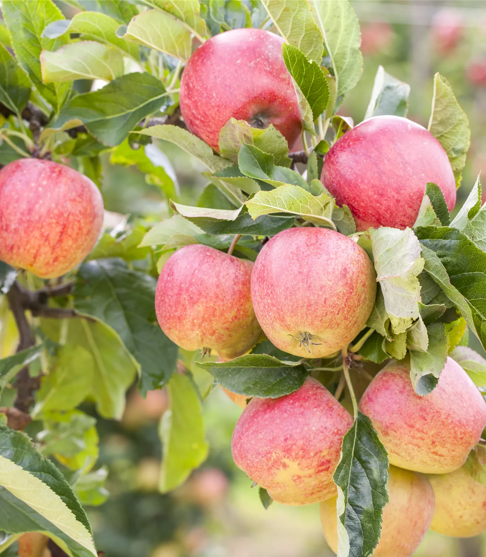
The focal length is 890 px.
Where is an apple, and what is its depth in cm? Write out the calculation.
Location: (386, 171)
Endpoints: (320, 176), (451, 167)
Apparent span = √((451 − 320)² + (176 − 167)²) = 131 px
Actual span ≈ 6.5 cm
Distance from the camera = focal length × actual span ÷ apparent span = 890 × 6.5 ÷ 131 = 44.2 cm
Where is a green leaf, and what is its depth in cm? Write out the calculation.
Location: (127, 315)
Endpoints: (91, 261), (168, 378)
Apparent span = √((168 − 91)² + (378 − 261)²) = 140 px
Actual span ≈ 9.1 cm
Distance from the camera = focal length × actual span ÷ apparent span = 890 × 9.1 ÷ 140 = 57.9 cm
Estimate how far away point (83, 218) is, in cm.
52.5
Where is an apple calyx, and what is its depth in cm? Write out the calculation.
Location: (305, 340)
Endpoints: (289, 334), (320, 345)
Apparent span = √((320 − 289)² + (345 − 334)²) = 33 px
Actual span ≈ 1.6 cm
Distance from the camera = focal length × actual span ÷ apparent span = 890 × 1.6 ÷ 33 = 43.2 cm
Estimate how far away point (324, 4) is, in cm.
48.8
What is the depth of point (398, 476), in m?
0.459
